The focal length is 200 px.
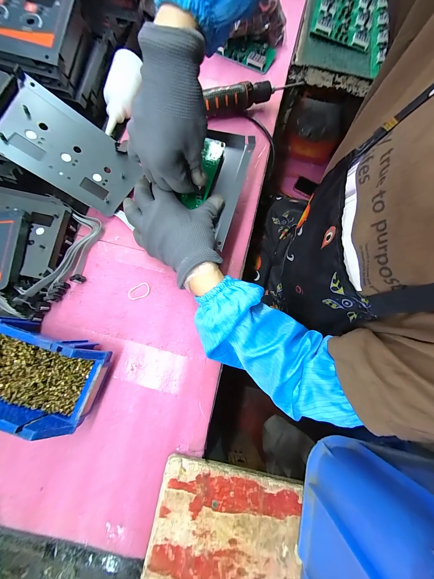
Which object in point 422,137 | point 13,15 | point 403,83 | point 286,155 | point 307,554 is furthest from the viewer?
point 286,155

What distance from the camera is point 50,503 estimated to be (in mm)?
258

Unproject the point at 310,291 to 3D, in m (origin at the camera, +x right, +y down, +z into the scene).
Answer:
(0.128, 0.003, 0.282)

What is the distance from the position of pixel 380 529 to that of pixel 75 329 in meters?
0.41

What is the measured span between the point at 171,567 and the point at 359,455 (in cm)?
26.2

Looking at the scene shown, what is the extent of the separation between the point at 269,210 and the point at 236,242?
256 millimetres

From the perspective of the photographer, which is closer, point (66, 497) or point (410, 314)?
point (410, 314)

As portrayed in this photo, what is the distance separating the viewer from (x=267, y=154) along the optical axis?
0.41 metres

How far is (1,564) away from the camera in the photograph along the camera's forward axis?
24.5cm

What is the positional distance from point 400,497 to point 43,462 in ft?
1.33

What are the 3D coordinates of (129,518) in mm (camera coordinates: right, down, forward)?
(-111, 290, 259)

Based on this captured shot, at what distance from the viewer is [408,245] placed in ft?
0.51

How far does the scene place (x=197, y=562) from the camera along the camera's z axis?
24.5cm

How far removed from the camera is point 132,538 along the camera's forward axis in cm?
25.5

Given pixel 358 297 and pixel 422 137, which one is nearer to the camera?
pixel 422 137

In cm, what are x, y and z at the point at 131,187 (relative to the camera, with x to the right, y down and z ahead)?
(-15.1, -18.1, 36.2)

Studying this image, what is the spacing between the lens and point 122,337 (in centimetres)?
30.9

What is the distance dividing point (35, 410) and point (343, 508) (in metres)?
0.36

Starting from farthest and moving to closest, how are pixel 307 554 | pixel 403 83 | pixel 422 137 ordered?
pixel 307 554, pixel 403 83, pixel 422 137

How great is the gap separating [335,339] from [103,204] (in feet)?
1.29

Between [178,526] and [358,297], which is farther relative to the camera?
[178,526]

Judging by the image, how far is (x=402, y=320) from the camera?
17.8 centimetres

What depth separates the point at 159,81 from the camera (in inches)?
6.91
